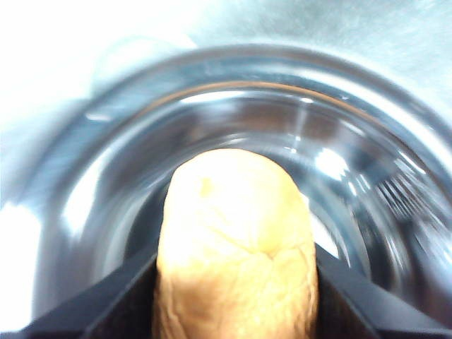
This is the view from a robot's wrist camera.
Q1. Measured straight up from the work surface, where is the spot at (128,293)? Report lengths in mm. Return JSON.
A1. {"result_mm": 199}

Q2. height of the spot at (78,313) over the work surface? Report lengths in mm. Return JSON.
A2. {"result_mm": 208}

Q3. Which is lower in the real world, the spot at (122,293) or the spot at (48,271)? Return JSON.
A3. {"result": "spot at (48,271)"}

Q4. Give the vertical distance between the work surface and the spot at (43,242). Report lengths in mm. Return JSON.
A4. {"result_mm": 122}

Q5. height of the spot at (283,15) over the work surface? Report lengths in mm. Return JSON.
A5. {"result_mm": 0}

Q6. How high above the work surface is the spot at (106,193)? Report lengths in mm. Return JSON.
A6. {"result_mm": 104}

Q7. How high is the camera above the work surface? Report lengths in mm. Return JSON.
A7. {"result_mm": 272}

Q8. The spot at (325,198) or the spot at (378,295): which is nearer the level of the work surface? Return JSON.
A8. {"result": "spot at (325,198)"}

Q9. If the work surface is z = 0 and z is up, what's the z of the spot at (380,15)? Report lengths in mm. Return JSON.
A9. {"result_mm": 0}

